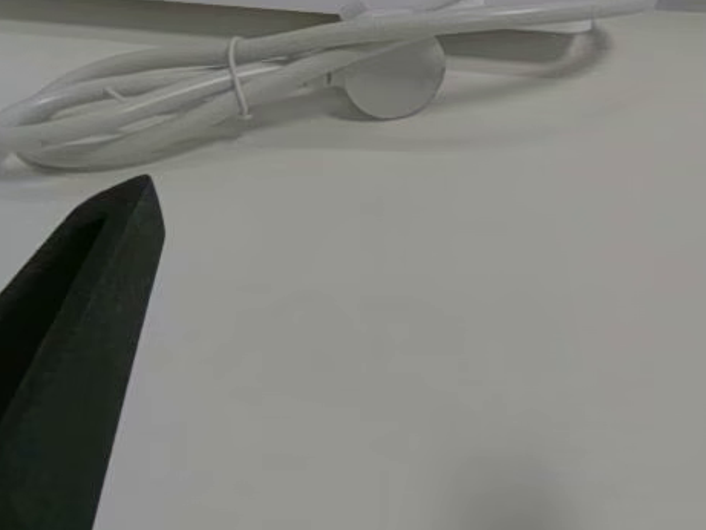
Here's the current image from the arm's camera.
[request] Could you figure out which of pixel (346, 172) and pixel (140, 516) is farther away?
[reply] Pixel (346, 172)
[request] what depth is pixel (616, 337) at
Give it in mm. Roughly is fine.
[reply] ~231 millimeters
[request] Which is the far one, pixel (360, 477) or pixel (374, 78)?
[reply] Pixel (374, 78)
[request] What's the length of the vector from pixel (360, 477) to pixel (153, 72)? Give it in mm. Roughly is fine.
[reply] ~153 millimeters
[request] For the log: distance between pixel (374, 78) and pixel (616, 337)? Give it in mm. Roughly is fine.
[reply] ~112 millimeters
